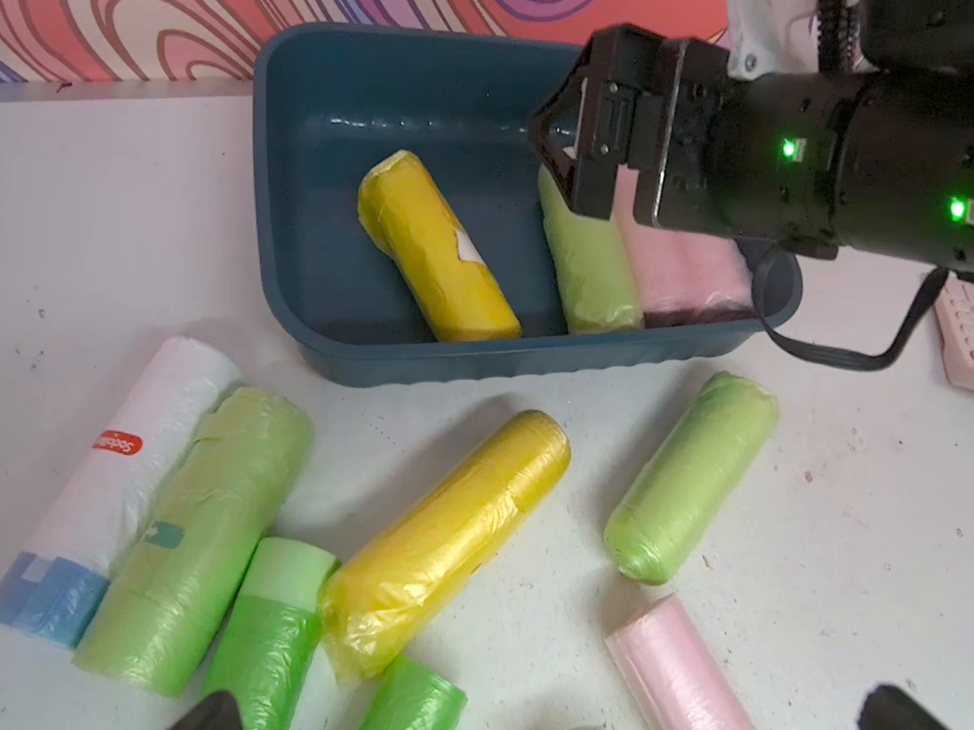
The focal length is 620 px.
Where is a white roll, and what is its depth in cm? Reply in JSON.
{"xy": [56, 581], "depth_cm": 27.0}
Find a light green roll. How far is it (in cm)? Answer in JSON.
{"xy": [180, 573], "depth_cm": 27.9}
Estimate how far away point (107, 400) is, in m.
0.349
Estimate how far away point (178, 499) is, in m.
0.295
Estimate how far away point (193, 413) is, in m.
0.323
